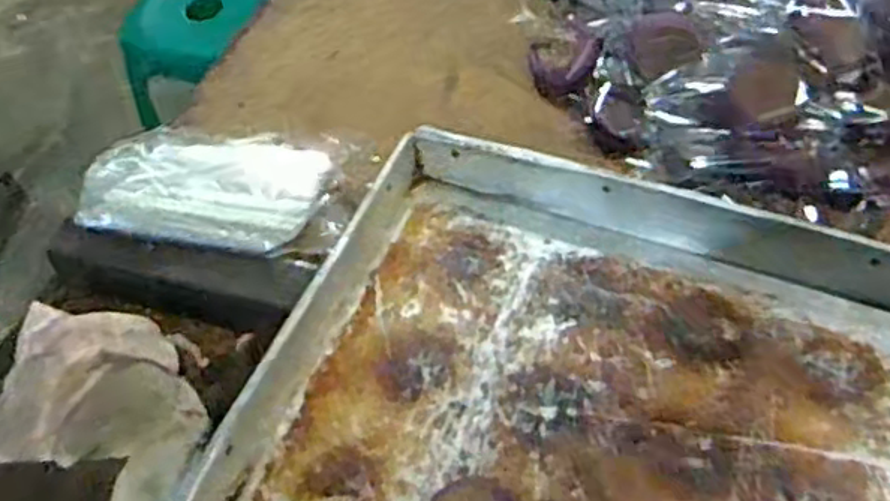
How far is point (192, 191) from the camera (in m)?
0.837
